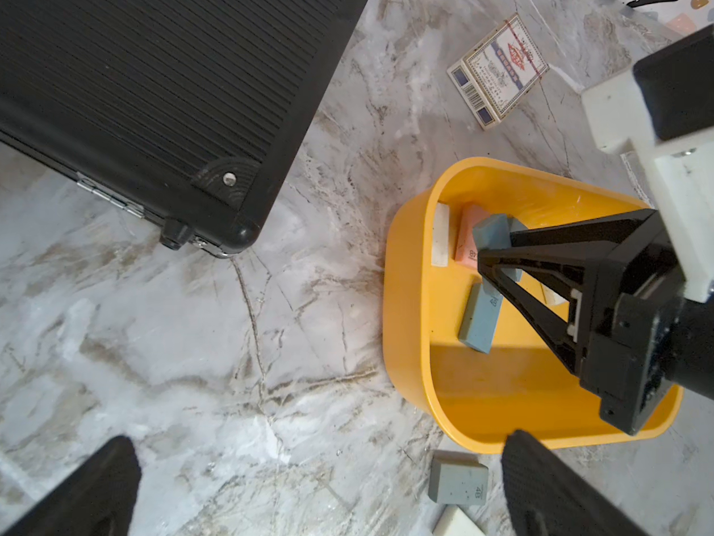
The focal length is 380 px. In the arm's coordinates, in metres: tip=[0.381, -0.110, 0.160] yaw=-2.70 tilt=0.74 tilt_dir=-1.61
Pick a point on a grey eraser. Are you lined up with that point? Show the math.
Grey eraser: at (457, 476)
Spot straight below the gripper: (223, 367)
Gap right in the picture ≈ 0.163 m
Gap up in the picture ≈ -0.077 m
Picture right, in the arm's axes = (cos(yaw), sin(yaw)) = (cos(-2.70), sin(-2.70)) = (-0.904, -0.427)
Picture up, in the arm's axes = (-sin(yaw), cos(yaw)) = (0.427, -0.904)
Move = gap right × picture right + gap up × picture up = 0.163 × (-0.904, -0.427) + (-0.077) × (0.427, -0.904) = (-0.180, 0.000) m
Goal = tip + move = (0.381, -0.110) + (-0.180, 0.000) = (0.201, -0.110) m
Distance to move = √((-0.180)² + 0.000²) = 0.180 m
Lined up (within 0.02 m)? 0.180 ≥ 0.02, so no
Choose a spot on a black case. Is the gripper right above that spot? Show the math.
Black case: at (128, 24)
Spot straight below the gripper: (223, 367)
Gap right in the picture ≈ -0.059 m
Gap up in the picture ≈ 0.151 m
Picture right, in the arm's axes = (cos(yaw), sin(yaw)) = (cos(-2.70), sin(-2.70)) = (-0.904, -0.427)
Picture up, in the arm's axes = (-sin(yaw), cos(yaw)) = (0.427, -0.904)
Move = gap right × picture right + gap up × picture up = -0.059 × (-0.904, -0.427) + 0.151 × (0.427, -0.904) = (0.118, -0.111) m
Goal = tip + move = (0.381, -0.110) + (0.118, -0.111) = (0.499, -0.221) m
Distance to move = √(0.118² + (-0.111)²) = 0.162 m
Lined up (within 0.02 m)? 0.162 ≥ 0.02, so no
